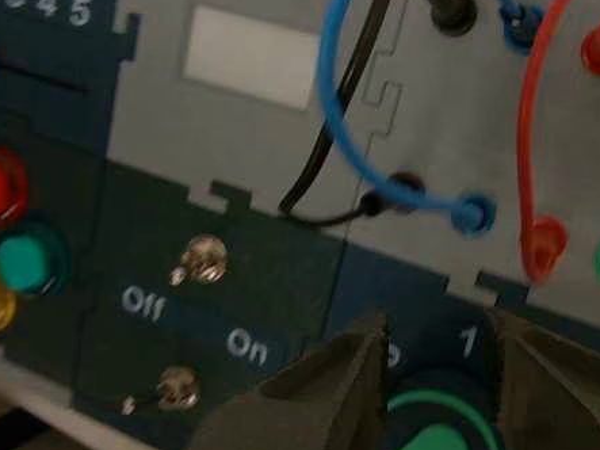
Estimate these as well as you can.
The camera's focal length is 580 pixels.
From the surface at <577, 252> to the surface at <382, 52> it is 3.4 inches.
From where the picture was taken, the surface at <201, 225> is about 8.6 inches away.
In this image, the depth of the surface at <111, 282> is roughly 9.5 inches.
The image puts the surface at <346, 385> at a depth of 3.6 inches.
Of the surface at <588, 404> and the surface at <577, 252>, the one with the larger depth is the surface at <577, 252>.
